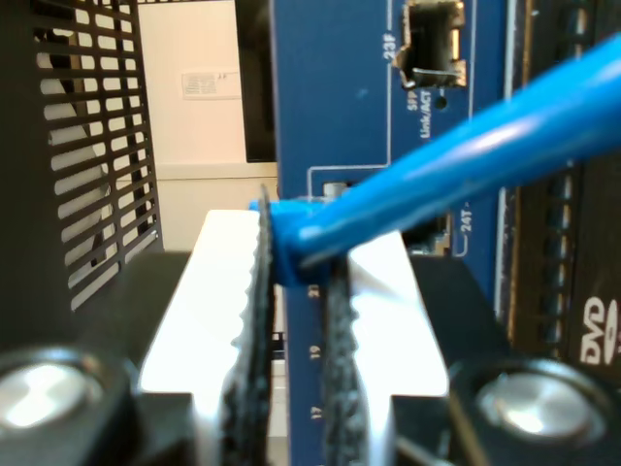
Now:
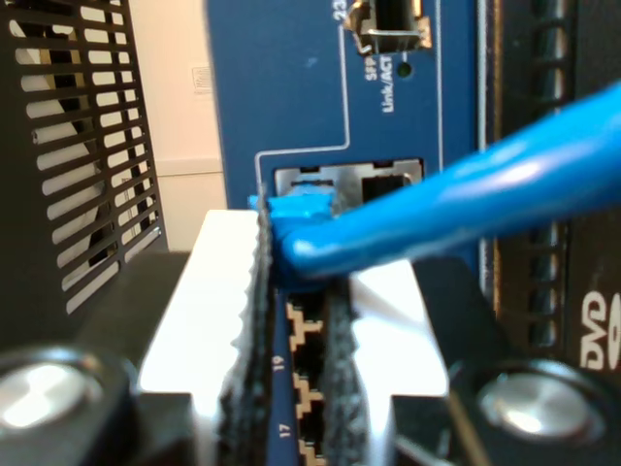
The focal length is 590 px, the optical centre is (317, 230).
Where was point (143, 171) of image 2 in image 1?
[144, 175]
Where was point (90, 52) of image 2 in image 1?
[102, 59]
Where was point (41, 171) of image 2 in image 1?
[54, 171]
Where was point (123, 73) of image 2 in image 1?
[129, 79]
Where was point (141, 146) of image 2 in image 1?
[143, 151]
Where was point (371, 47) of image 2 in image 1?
[414, 82]
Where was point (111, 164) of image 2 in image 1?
[116, 167]
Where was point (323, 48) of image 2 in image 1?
[373, 81]
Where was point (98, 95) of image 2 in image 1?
[107, 100]
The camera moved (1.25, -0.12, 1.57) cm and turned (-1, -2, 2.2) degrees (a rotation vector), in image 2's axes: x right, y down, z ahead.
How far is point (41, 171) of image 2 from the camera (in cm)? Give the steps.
Match in image 1: (54, 171)
Lens distortion: small
Without the rotation = (54, 171) rotated by (1, 2, -2.2) degrees = (76, 171)
Shift in x = 76 - 41 = 35 px
Pixels from centre = 76 - 317 = -241 px
Depth = (focal length × move right - pixels from centre × move ahead) / shift = (590 × 1.25 - (-241) × 1.57) / 35 = (737.5 - (-378.37)) / 35 = 1115.87 / 35 = 31.9 cm
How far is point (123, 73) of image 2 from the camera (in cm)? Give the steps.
Match in image 1: (129, 79)
Lens distortion: small
Without the rotation = (129, 79) rotated by (1, 2, -2.2) degrees = (145, 77)
Shift in x = 145 - 123 = 22 px
Pixels from centre = 145 - 317 = -172 px
Depth = (focal length × move right - pixels from centre × move ahead) / shift = (590 × 1.25 - (-172) × 1.57) / 22 = (737.5 - (-270.04)) / 22 = 1007.54 / 22 = 45.8 cm
